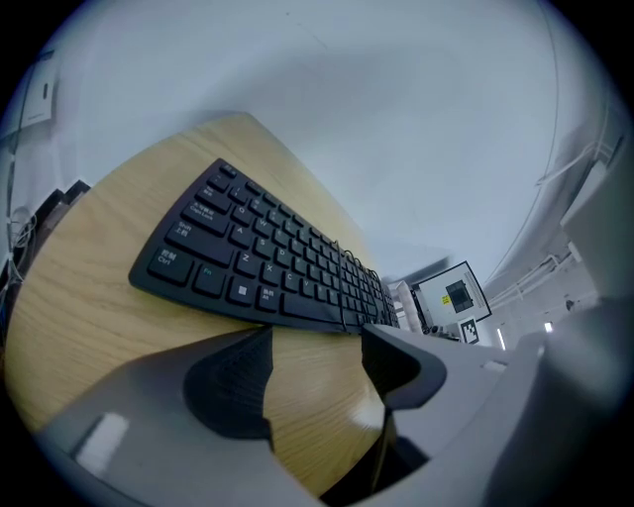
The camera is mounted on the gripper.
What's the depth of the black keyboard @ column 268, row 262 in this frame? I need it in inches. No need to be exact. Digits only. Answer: 4
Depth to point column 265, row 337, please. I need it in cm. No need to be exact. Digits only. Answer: 8
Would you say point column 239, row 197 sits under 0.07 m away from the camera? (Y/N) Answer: N
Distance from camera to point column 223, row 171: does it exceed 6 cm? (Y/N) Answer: Y
